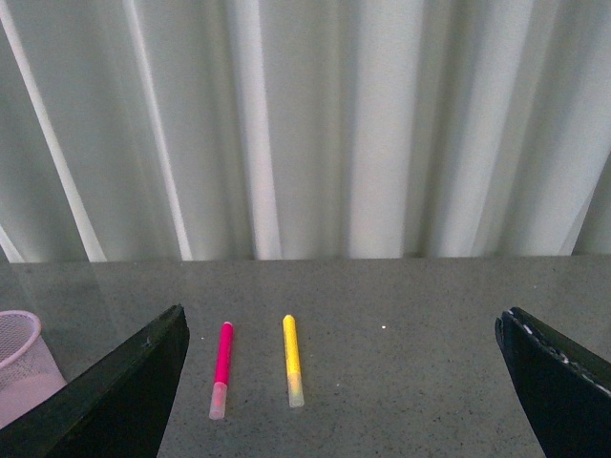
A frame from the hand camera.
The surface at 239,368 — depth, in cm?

45.1 cm.

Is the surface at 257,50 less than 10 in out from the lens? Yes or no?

No.

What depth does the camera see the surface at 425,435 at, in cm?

37.4 cm.

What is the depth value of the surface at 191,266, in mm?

641 mm.

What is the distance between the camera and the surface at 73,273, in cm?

62.8 cm.

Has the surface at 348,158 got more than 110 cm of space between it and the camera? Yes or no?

No.

